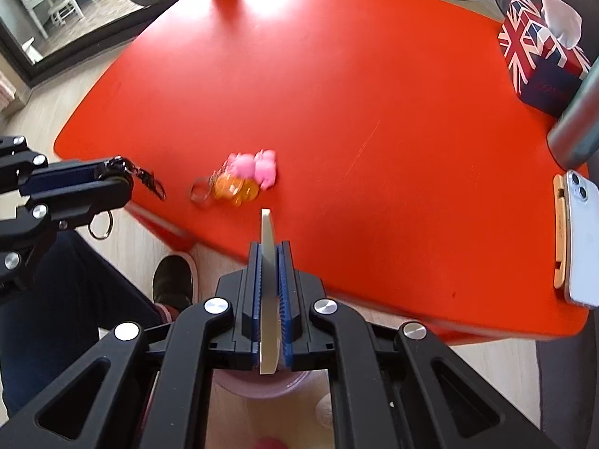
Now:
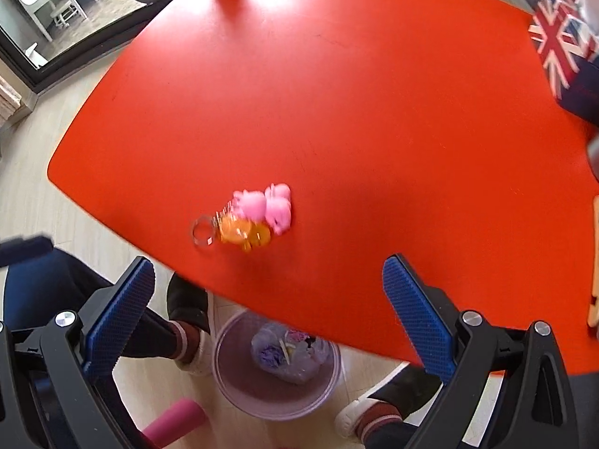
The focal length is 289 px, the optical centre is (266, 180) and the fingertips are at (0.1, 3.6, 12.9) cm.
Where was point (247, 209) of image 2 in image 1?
[239, 168]
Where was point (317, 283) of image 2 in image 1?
[297, 231]
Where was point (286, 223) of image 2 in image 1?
[272, 180]
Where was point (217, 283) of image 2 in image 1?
[210, 233]
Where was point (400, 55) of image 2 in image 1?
[378, 57]
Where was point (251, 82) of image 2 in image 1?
[245, 77]
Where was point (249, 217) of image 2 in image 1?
[240, 175]
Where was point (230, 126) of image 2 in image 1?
[226, 110]
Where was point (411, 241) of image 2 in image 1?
[383, 203]
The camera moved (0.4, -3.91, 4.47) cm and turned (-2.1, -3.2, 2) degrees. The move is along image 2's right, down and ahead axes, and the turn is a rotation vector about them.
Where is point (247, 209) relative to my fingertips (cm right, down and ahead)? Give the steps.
Match in image 1: (239, 168)
Lens distortion: small
With the camera's turn undone = (239, 168) rotated by (2.1, 3.2, -2) degrees = (255, 158)
Disparity in y = 158 − 209 = -51 px
Pixels from centre = 158 − 180 = -22 px
Depth = (focal length × move down − pixels from centre × move ahead) / disparity = (289 × (-3.91) − (-22) × 4.47) / (-51) = (-1129.99 − (-98.34)) / (-51) = -1031.65 / (-51) = 20.2 cm
Right of the camera = (x − centre x) × depth / focal length = (247 − 266) × 20.2 / 289 = -1.3 cm
Down from the camera = (y − centre y) × depth / focal length = (209 − 180) × 20.2 / 289 = 2.0 cm
Offset = (right, down, depth) − fingertips = (-1.3, 2.0, 20.2) − (0.1, 3.6, 12.9) = (-1.4, -1.6, 7.3) cm
Between the fingers? no
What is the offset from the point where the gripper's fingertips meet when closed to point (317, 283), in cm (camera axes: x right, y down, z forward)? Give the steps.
Match in image 1: (297, 231)
Lens distortion: too large to triangulate
Depth by eye ≈ 19.1 cm
Right of the camera ≈ 3.5 cm
Down from the camera ≈ 7.3 cm
Offset = (right, down, depth) − fingertips = (3.5, 7.3, 19.1) − (0.1, 3.6, 12.9) = (3.4, 3.7, 6.2) cm
Between the fingers? no
